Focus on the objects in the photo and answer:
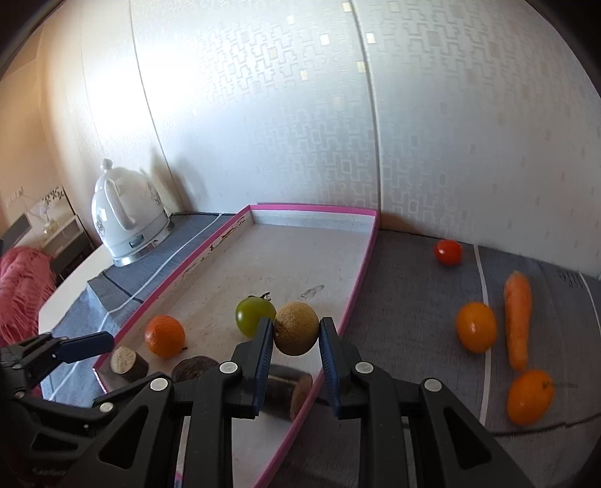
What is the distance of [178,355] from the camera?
0.585 feet

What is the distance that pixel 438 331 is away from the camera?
0.151 m

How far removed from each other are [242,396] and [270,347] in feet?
0.118

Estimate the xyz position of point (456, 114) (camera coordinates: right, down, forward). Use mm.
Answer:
(150, -138, 144)

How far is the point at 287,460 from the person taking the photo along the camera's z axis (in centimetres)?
10.4

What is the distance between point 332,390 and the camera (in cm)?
7.3

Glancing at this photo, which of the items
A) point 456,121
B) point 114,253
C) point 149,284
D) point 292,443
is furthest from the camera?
point 114,253

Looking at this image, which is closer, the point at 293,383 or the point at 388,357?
the point at 293,383

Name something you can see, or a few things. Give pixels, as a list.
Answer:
- carrot [517, 319]

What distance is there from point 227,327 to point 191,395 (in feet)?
0.447

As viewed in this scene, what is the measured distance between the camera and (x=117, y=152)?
0.442 meters

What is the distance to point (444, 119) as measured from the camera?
15.4 cm

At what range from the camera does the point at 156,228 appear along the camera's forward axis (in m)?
0.369

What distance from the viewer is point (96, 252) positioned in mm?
460

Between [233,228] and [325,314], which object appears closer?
[325,314]

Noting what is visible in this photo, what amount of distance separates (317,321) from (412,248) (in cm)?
17.1

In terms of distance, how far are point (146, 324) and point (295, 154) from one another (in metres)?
0.258

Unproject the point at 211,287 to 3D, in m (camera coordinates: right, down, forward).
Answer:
(-0.093, 0.028, 0.244)
